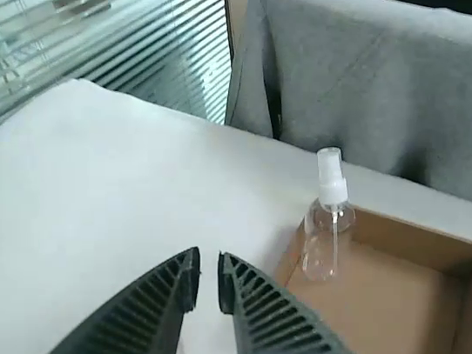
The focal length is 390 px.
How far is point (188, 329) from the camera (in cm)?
36.8
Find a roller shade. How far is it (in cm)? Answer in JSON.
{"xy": [26, 30], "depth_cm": 60.9}
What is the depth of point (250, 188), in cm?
49.3
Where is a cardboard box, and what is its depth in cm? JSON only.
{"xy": [404, 301], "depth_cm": 37.2}
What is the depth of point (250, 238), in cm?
43.7
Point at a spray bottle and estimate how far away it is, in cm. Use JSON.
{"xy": [330, 215], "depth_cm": 34.5}
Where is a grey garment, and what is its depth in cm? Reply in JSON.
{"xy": [377, 77], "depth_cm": 41.7}
